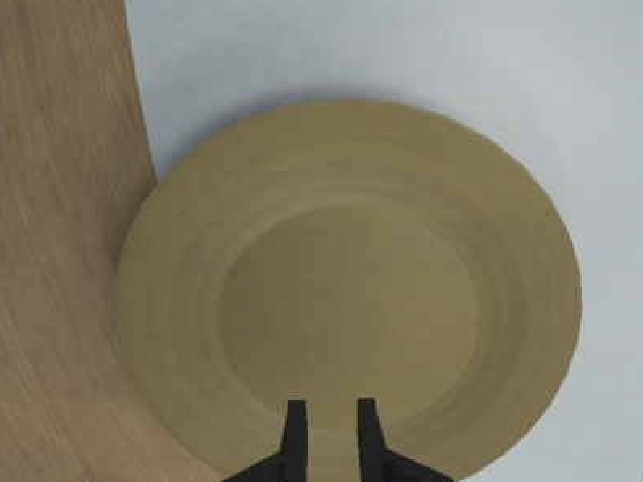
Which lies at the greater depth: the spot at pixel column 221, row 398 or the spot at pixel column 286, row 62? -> The spot at pixel column 221, row 398 sits farther back.
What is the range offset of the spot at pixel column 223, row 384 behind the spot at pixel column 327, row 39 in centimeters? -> 5.8 cm, approximately.
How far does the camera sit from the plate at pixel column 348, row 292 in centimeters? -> Somewhere near 24.3 cm.
